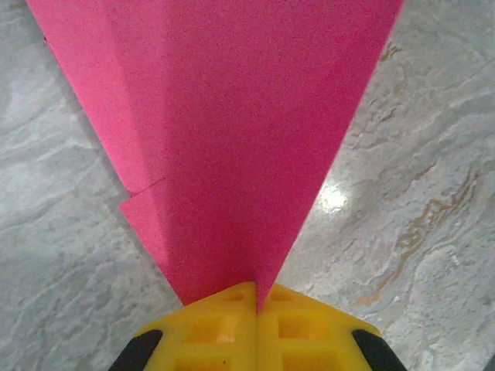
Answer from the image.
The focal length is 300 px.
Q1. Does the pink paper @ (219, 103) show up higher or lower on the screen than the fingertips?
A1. In the photo, the pink paper @ (219, 103) appears higher than the fingertips.

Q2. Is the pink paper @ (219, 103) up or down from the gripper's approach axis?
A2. Move up.

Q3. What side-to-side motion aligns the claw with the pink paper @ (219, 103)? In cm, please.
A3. 1.1 cm to the left, roughly.

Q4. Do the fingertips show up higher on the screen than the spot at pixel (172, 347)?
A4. Yes.

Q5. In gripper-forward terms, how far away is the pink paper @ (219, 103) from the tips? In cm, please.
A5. About 2.0 cm.

